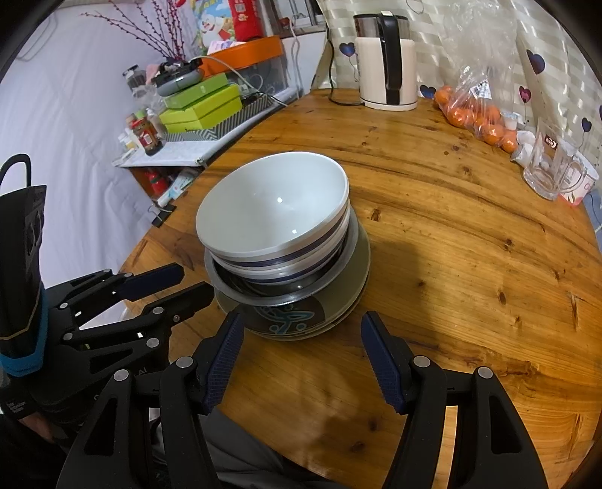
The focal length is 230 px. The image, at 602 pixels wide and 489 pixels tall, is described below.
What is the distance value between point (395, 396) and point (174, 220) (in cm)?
38.0

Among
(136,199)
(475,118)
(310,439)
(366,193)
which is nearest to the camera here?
(310,439)

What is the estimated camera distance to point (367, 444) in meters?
0.13

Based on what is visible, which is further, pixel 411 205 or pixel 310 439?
pixel 411 205

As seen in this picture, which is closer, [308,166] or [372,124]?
[308,166]

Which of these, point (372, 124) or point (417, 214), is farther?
point (372, 124)

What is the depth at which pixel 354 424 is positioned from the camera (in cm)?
14.1

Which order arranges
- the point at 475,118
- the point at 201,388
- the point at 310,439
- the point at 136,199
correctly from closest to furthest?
the point at 201,388
the point at 310,439
the point at 475,118
the point at 136,199

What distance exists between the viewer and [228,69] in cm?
49.6

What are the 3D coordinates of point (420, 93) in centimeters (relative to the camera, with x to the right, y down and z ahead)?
(32.6, -44.2, 45.2)

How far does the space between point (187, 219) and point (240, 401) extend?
0.894 ft

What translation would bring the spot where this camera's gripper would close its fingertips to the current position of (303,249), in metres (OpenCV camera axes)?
(0.000, -0.040, 0.000)

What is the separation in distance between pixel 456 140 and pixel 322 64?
1.469 feet

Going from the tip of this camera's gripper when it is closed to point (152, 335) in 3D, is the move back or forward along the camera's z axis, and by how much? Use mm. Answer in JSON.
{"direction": "back", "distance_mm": 32}

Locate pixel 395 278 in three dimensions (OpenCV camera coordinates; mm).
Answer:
(90, 22, 205)

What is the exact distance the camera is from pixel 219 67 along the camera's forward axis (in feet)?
1.65

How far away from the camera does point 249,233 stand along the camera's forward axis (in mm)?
176

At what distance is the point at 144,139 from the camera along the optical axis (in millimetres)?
544

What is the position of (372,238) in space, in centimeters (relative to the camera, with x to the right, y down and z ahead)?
(7.6, -1.8, 23.6)

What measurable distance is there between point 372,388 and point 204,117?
624mm

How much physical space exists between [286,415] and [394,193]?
270 millimetres

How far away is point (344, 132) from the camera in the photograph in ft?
1.25

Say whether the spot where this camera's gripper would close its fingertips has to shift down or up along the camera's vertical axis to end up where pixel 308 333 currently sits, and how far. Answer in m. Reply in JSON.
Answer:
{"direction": "down", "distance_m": 0.024}

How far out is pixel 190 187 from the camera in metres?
0.39

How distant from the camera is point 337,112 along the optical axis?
1.457 ft

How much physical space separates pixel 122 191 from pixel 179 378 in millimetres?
1175

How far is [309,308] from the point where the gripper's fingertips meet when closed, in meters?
0.04
